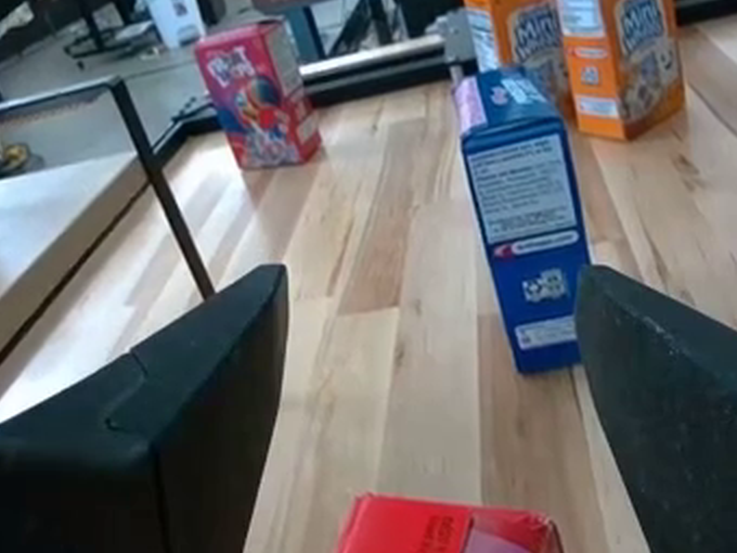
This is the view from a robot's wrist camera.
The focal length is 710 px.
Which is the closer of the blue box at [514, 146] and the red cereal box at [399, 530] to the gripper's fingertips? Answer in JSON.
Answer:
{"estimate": "red cereal box"}
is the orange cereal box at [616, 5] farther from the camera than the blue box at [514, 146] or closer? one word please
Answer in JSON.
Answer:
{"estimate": "farther"}
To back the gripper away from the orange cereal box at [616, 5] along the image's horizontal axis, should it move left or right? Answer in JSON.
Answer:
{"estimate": "left"}
